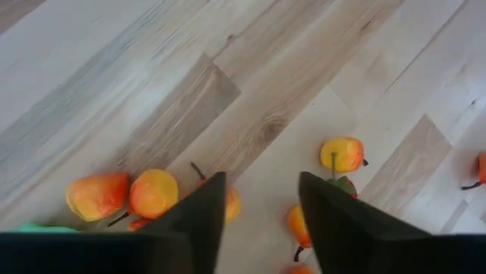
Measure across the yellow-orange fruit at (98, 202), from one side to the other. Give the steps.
Real size: about 2.6 cm
Edge pixels: (95, 175), (101, 218)
Apparent size = sqrt((101 - 95)^2 + (218 - 175)^2) = 43 px
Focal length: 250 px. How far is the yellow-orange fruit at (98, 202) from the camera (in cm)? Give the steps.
Depth = focal length * real size / apparent size = 250 * 2.6 / 43 = 15.1 cm
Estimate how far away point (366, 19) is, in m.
0.214
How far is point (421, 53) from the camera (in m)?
0.227
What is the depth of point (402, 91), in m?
0.222
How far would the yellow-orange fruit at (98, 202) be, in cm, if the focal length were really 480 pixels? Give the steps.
Depth = focal length * real size / apparent size = 480 * 2.6 / 43 = 29.0 cm
